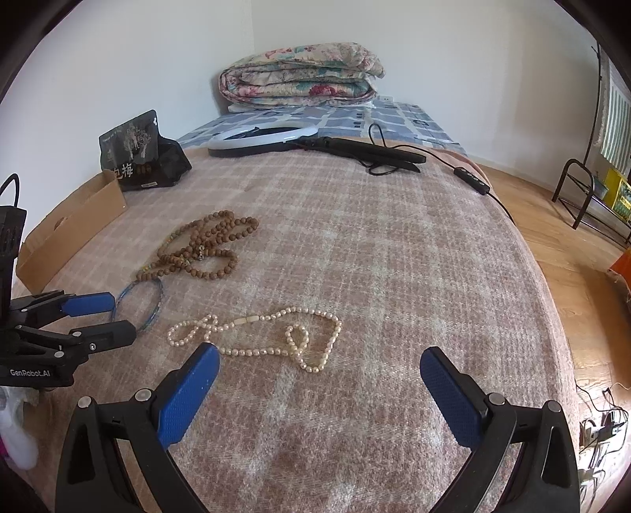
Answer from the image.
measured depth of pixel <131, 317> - 0.17m
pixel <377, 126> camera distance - 0.61m
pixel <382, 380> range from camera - 0.13m
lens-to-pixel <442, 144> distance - 0.51m
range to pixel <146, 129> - 0.29m
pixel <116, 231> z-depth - 0.27m
